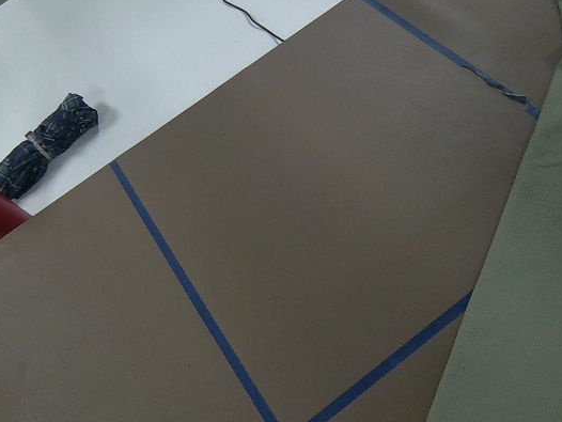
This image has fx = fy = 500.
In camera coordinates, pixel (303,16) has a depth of 82 cm.
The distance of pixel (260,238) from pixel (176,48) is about 48 cm.
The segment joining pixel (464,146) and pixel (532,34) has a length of 17 cm.
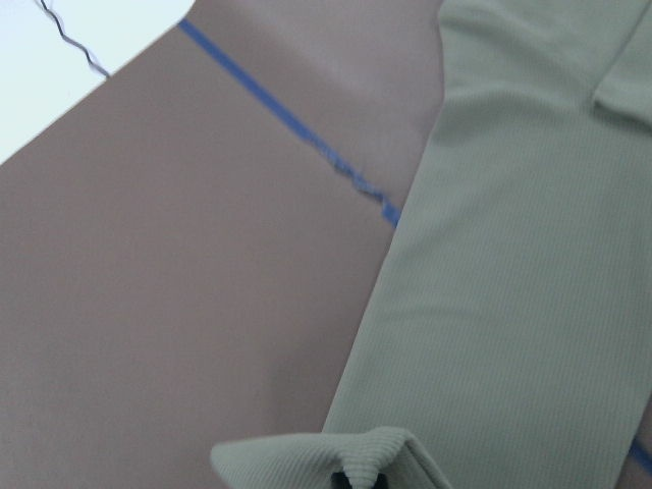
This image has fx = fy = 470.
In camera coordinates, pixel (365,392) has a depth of 29 cm.
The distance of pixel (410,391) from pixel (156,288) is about 19 cm.
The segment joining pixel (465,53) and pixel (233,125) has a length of 19 cm.
